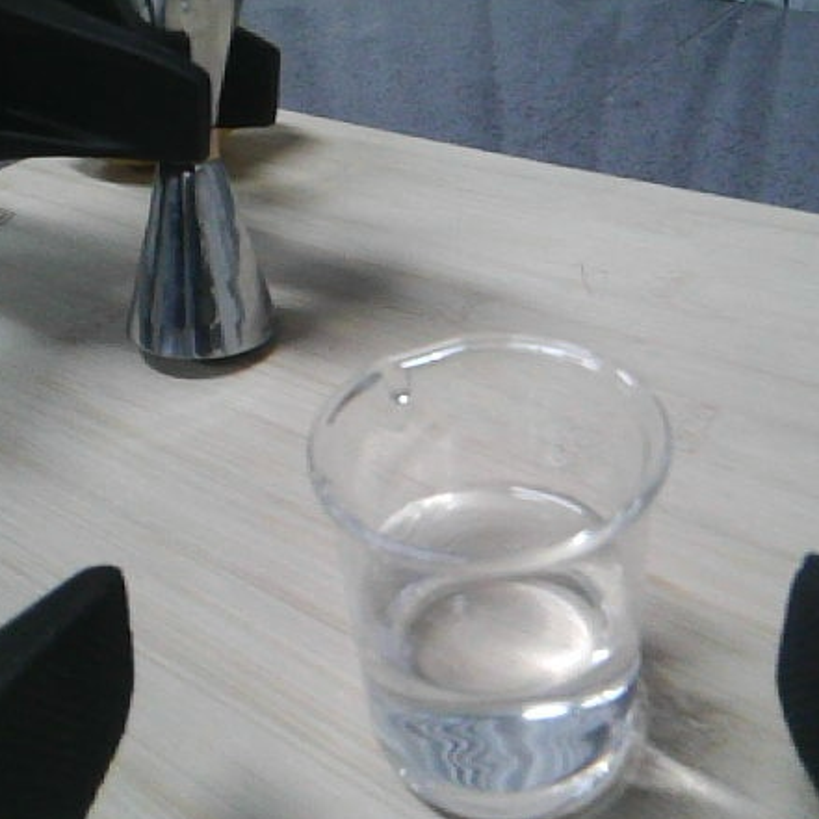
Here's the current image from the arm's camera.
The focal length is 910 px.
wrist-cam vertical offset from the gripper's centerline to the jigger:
up: 0.8 cm
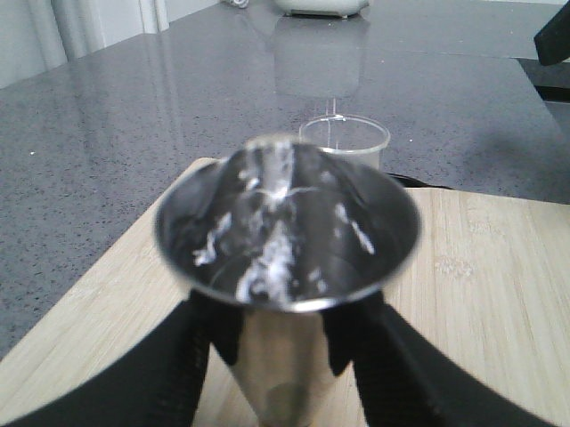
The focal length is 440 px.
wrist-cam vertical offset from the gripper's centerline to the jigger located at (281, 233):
up: 2.4 cm
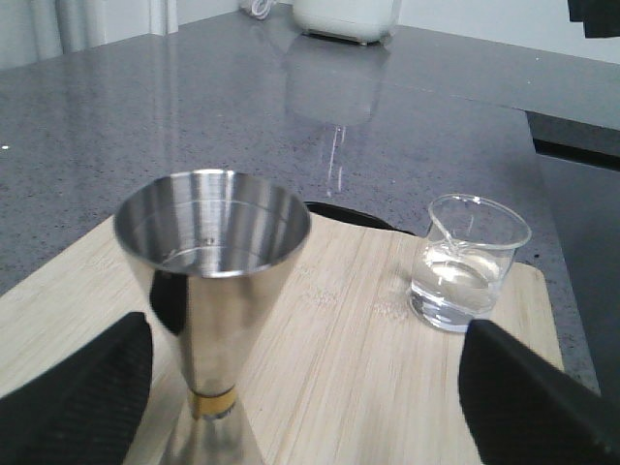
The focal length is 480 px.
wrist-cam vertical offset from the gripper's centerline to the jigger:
up: 1.4 cm
